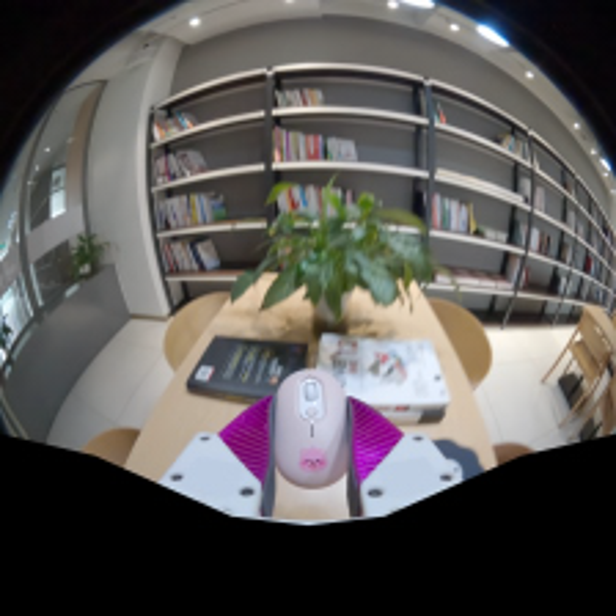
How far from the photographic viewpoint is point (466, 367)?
677 mm

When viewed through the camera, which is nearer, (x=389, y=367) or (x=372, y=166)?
(x=389, y=367)

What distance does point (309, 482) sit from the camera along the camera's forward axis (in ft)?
0.376

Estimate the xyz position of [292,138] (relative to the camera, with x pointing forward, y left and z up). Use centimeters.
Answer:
(140.3, 11.2, 119.7)

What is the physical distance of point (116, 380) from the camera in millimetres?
1400

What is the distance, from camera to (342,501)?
274 millimetres

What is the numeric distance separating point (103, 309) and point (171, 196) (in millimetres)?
1339

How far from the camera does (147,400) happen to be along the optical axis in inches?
51.10

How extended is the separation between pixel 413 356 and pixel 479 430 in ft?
0.778

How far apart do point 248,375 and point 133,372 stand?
1702 mm

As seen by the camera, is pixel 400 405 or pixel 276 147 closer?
pixel 400 405

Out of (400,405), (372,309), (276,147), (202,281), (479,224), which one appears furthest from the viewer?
(202,281)

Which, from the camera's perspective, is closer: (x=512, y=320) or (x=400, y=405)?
(x=400, y=405)

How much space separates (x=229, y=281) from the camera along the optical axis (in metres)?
2.287

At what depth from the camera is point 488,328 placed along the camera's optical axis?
1900 mm

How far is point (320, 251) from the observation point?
50.5 centimetres

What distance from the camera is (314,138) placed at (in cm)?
140.2

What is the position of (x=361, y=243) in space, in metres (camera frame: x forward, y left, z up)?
(0.514, -0.118, 0.142)

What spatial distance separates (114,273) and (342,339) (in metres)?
2.527

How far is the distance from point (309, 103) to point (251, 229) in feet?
3.929

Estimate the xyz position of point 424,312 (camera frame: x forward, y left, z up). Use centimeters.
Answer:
(74.3, -39.0, -1.6)

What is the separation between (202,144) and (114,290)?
170.0 cm

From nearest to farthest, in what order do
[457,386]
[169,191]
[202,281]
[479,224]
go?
[457,386] < [479,224] < [169,191] < [202,281]
